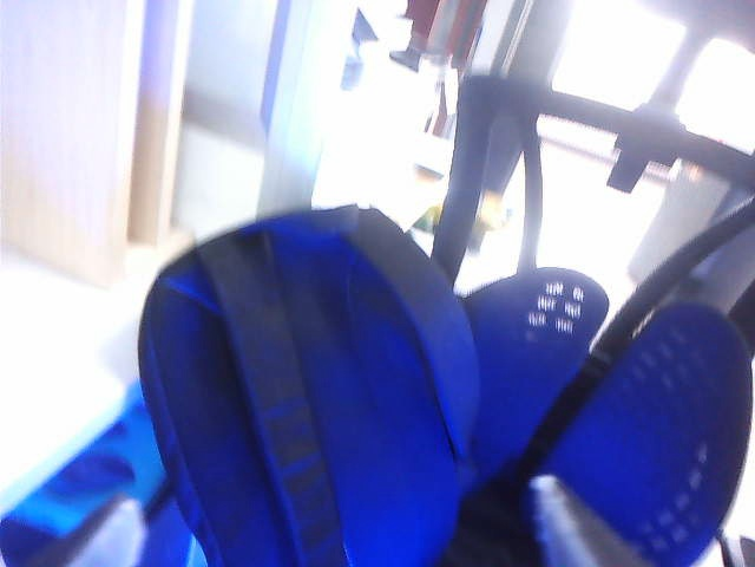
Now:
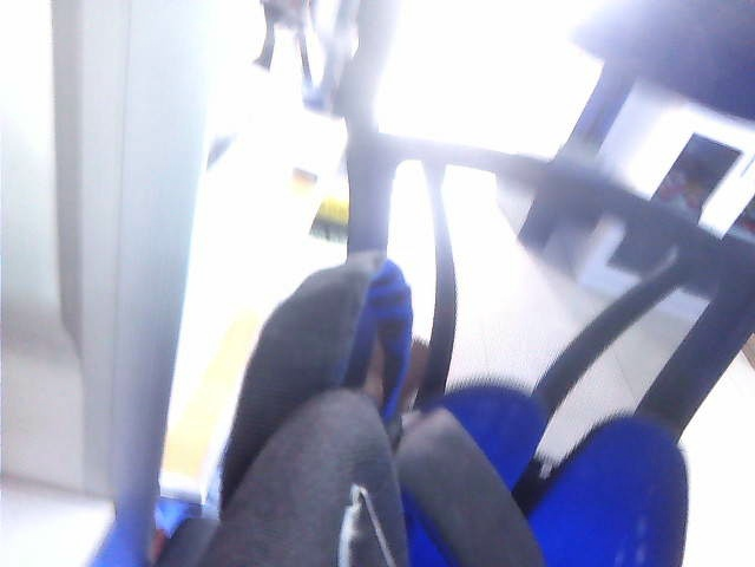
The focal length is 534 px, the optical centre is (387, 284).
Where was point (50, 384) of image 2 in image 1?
[240, 148]
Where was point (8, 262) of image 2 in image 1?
[234, 52]
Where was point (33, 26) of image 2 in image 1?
out of view
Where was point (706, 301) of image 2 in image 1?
out of view
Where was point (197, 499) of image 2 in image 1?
hidden
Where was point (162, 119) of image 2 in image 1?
out of view
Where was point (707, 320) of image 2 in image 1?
out of view
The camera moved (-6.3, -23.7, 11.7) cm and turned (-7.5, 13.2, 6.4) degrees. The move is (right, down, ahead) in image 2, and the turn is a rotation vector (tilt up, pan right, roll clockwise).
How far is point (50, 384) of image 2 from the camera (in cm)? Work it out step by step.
Same point in image 1: (240, 148)
Lens distortion: small
With the camera's turn undone = (240, 148) rotated by (7.5, -13.2, -6.4) degrees = (64, 79)
Shift in y = 79 - 384 = -305 px
Pixels from centre = 79 - 284 = -205 px
Depth = (focal length * move down - pixels from centre * move ahead) / shift = (534 * (-23.7) - (-205) * 11.7) / (-305) = (-12655.8 - (-2398.5)) / (-305) = -10257.3 / (-305) = 33.6 cm
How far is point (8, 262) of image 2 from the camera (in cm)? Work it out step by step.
Same point in image 1: (234, 52)
Lens distortion: small
With the camera's turn undone = (234, 52) rotated by (7.5, -13.2, -6.4) degrees = (36, -39)
Shift in y = -39 - 262 = -301 px
Pixels from centre = -39 - 284 = -323 px
Depth = (focal length * move down - pixels from centre * move ahead) / shift = (534 * (-23.7) - (-323) * 11.7) / (-301) = (-12655.8 - (-3779.1)) / (-301) = -8876.7 / (-301) = 29.5 cm
